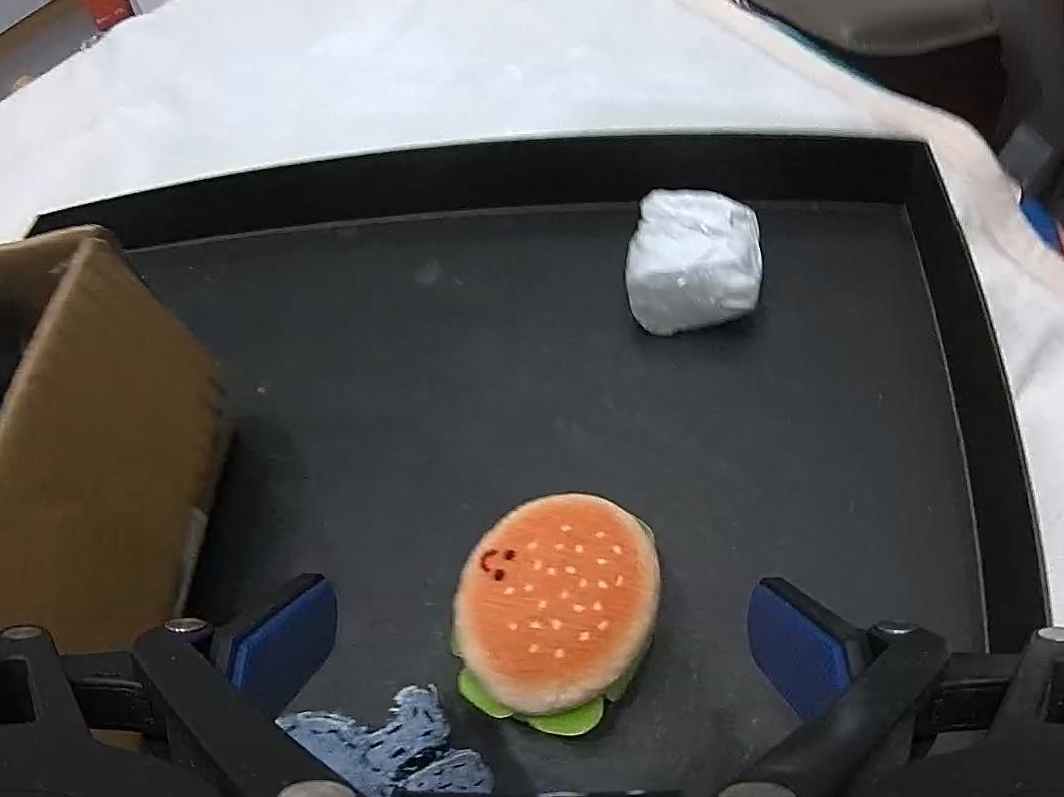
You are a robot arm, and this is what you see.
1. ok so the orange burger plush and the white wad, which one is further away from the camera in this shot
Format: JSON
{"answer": "white wad"}
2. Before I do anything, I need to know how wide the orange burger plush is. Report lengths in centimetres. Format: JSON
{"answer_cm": 5.0}
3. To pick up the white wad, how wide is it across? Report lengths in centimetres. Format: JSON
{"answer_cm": 4.5}
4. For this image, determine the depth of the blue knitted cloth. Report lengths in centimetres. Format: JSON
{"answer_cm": 17.6}
